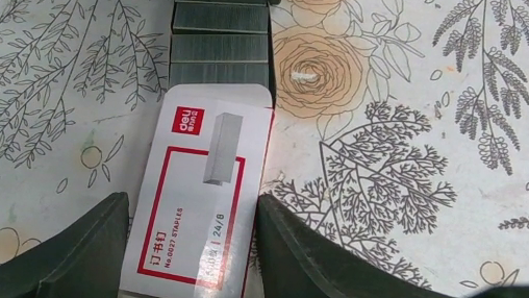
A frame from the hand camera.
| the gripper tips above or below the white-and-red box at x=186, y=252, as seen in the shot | above |
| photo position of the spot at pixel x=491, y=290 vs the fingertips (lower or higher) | lower |
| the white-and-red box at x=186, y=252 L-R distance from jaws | 0.2 cm left |
